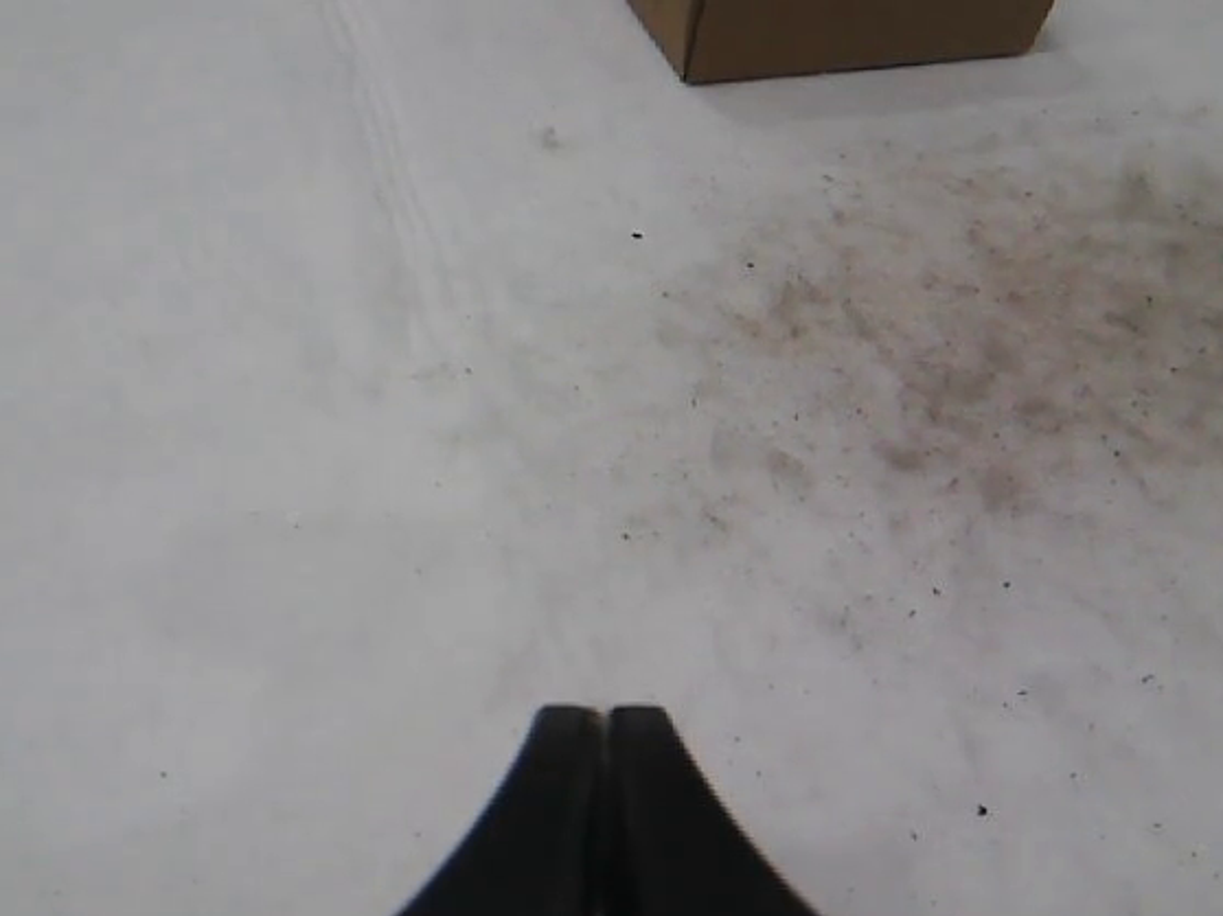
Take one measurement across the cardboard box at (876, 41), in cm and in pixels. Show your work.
Real size ≈ 15.3 cm
Opposite edges: (656, 41), (1033, 41)
Size in pixels = 1033 - 656 = 377 px
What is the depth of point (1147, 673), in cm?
24.7
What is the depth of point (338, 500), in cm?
25.3
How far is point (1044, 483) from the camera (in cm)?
28.3
